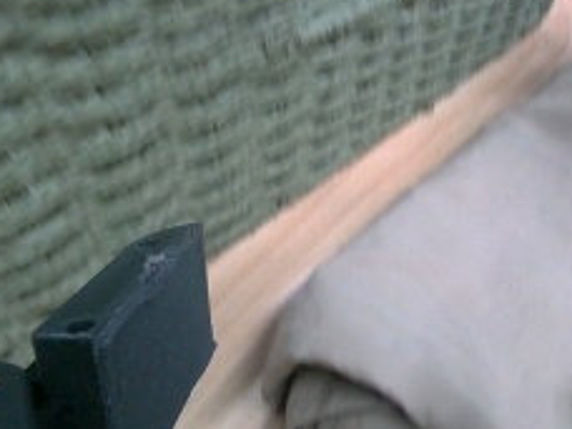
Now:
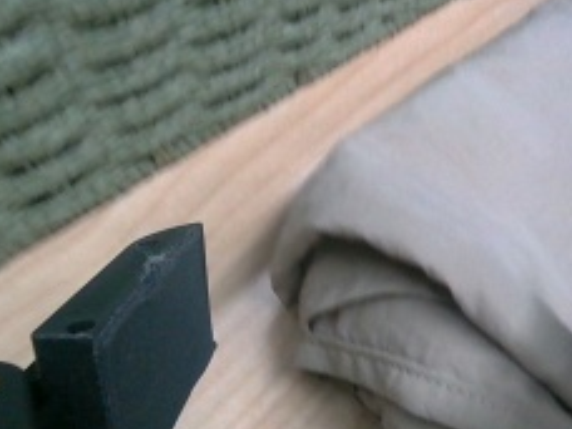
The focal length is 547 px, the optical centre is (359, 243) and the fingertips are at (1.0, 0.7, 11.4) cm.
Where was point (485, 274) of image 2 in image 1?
[434, 388]
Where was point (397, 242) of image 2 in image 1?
[362, 369]
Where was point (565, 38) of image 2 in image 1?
[510, 153]
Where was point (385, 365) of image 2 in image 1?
out of view
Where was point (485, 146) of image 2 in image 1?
[441, 260]
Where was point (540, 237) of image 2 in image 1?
[490, 338]
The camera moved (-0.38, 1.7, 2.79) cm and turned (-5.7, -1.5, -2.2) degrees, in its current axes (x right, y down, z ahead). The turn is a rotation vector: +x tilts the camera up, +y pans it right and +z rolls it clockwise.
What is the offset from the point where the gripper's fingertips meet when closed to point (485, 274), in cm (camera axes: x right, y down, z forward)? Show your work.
Same point in image 1: (434, 388)
Lens distortion: small
With the camera's turn undone = (434, 388) rotated by (5.7, 1.5, 2.2) degrees = (442, 334)
Parallax in y = 334 − 274 = 60 px
Pixels from centre = 334 − 243 = 91 px
Depth = (focal length × move down − pixels from centre × move ahead) / parallax = (547 × 1.7 − 91 × 2.79) / 60 = (929.9 − 253.89) / 60 = 676.01 / 60 = 11.3 cm
Right of the camera = (x − centre x) × depth / focal length = (485 − 359) × 11.3 / 547 = 2.6 cm
Down from the camera = (y − centre y) × depth / focal length = (274 − 243) × 11.3 / 547 = 0.6 cm
From the fingertips = (right, down, depth) − fingertips = (2.6, 0.6, 11.3) − (1.0, 0.7, 11.4) = (1.6, -0.1, -0.1) cm
Would closing now pinch that exact spot? yes
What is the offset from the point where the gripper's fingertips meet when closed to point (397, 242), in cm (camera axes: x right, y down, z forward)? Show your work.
Same point in image 1: (362, 369)
Lens distortion: small
With the camera's turn undone = (362, 369) rotated by (5.7, 1.5, 2.2) degrees = (372, 313)
Parallax in y = 313 − 242 = 71 px
Pixels from centre = 313 − 243 = 70 px
Depth = (focal length × move down − pixels from centre × move ahead) / parallax = (547 × 1.7 − 70 × 2.79) / 71 = (929.9 − 195.3) / 71 = 734.6 / 71 = 10.3 cm
Right of the camera = (x − centre x) × depth / focal length = (397 − 359) × 10.3 / 547 = 0.7 cm
Down from the camera = (y − centre y) × depth / focal length = (242 − 243) × 10.3 / 547 = 0.0 cm
From the fingertips = (right, down, depth) − fingertips = (0.7, 0.0, 10.3) − (1.0, 0.7, 11.4) = (-0.3, -0.7, -1.1) cm
Would closing now pinch that exact spot? maybe
